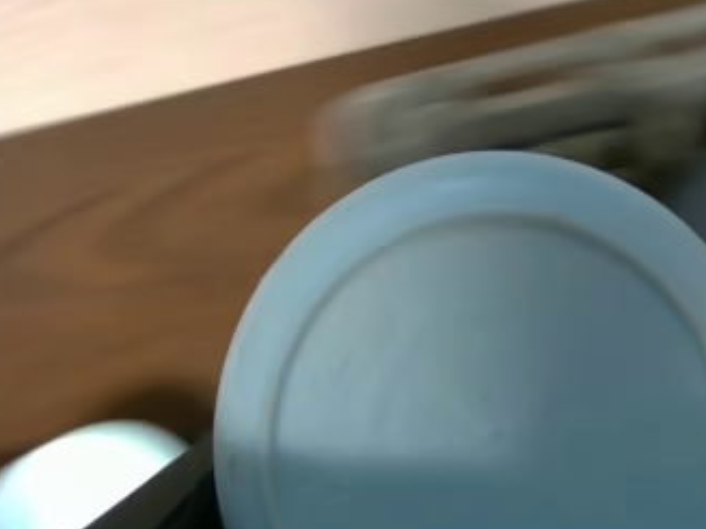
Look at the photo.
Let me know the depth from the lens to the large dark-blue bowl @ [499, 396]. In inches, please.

2.8

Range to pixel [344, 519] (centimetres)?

7.3

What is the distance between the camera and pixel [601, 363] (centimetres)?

6.9

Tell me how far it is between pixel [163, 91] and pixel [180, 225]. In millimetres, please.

101

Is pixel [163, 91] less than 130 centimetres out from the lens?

yes

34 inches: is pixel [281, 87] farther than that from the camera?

no

